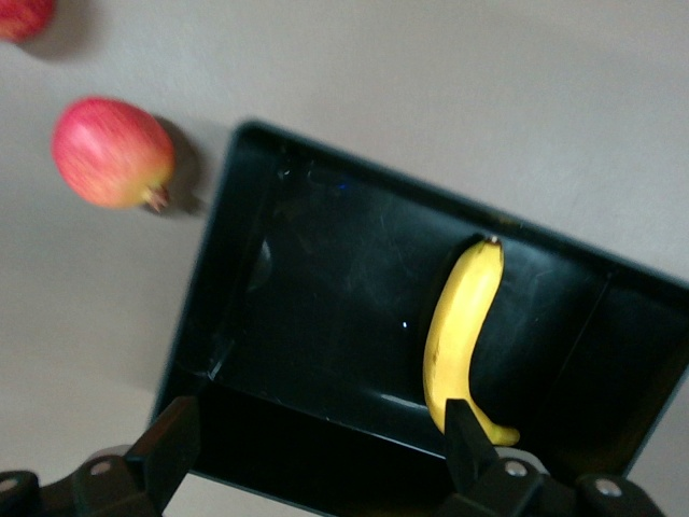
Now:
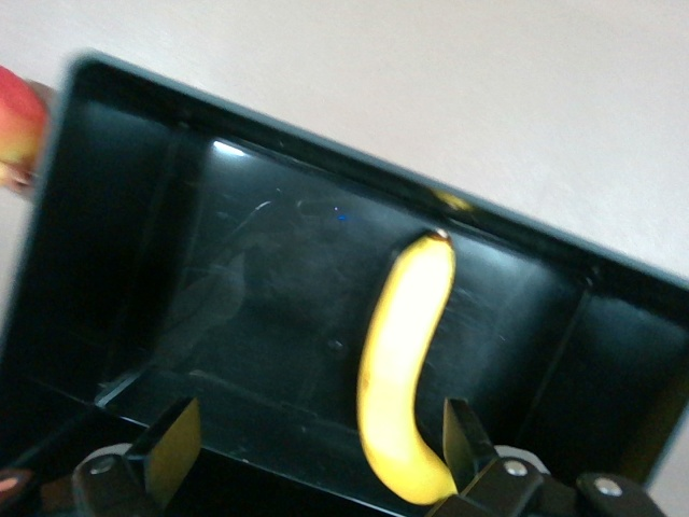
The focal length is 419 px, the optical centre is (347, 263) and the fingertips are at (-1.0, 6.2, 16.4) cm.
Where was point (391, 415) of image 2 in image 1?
[451, 383]
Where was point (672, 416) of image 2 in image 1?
[672, 381]
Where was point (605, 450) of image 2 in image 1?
[616, 408]
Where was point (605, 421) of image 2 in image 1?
[618, 385]
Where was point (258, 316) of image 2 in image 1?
[341, 304]
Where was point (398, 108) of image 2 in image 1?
[457, 135]
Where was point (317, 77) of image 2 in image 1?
[390, 111]
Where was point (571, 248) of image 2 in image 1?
[594, 256]
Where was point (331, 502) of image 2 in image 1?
[396, 449]
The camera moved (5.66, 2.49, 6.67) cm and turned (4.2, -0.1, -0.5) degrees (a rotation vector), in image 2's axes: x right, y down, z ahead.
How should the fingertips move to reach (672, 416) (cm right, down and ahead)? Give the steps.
In image 1: (672, 381)
Lens distortion: small
With the camera's turn undone = (672, 381) rotated by (-4.2, 0.1, 0.5) degrees = (680, 418)
Disparity in x = 680 - 672 = 8 px, too small to triangulate
Depth ~ 20.3 cm
Right of the camera ~ 15.9 cm
Down from the camera ~ 7.5 cm
Offset = (right, down, depth) - fingertips = (15.9, 7.5, 20.3) - (-1.0, 6.2, 16.4) = (16.9, 1.3, 3.9) cm
Between the fingers? no
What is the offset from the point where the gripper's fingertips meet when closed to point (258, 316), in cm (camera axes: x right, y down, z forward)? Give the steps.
In image 1: (341, 304)
Lens distortion: small
With the camera's turn undone = (341, 304) rotated by (-4.2, 0.1, 0.5) degrees = (341, 335)
Disparity in x = 341 - 258 = 83 px
Pixels from centre = 341 - 347 = -6 px
Depth = (focal length * move right - pixels from centre * move ahead) / disparity = (419 * 5.66 - (-6) * 6.67) / 83 = (2371.54 - (-40.02)) / 83 = 2411.56 / 83 = 29.1 cm
Right of the camera = (x - centre x) * depth / focal length = (258 - 347) * 29.1 / 419 = -6.2 cm
Down from the camera = (y - centre y) * depth / focal length = (316 - 263) * 29.1 / 419 = 3.7 cm
Offset = (right, down, depth) - fingertips = (-6.2, 3.7, 29.1) - (-1.0, 6.2, 16.4) = (-5.2, -2.5, 12.7) cm
Between the fingers? no
